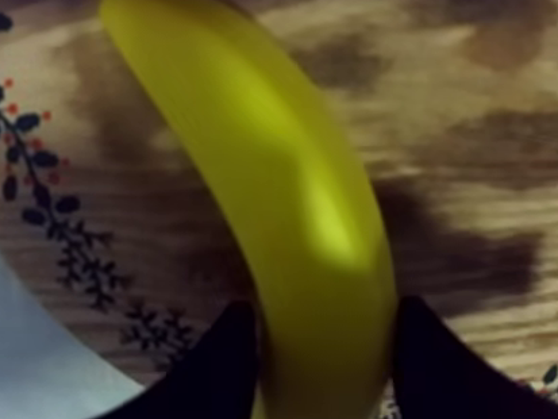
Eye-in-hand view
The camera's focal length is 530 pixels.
### Please report the distance between the lens and the yellow banana at x=296, y=191.
(A) 19.2 cm
(B) 5.8 cm
(C) 10.5 cm
(D) 3.1 cm
C

### Please report the distance between the lens and pixel x=468, y=77.
(A) 4.3 cm
(B) 23.1 cm
(C) 13.2 cm
(D) 7.5 cm
C

### Please report the distance between the lens and pixel x=18, y=352.
(A) 17.9 cm
(B) 11.7 cm
(C) 7.6 cm
(D) 5.0 cm
A

### Please report the distance between the lens and pixel x=161, y=360.
(A) 31.6 cm
(B) 16.1 cm
B

### Please report the distance between the lens and pixel x=408, y=181.
(A) 14.1 cm
(B) 44.2 cm
(C) 78.1 cm
(D) 25.0 cm
A

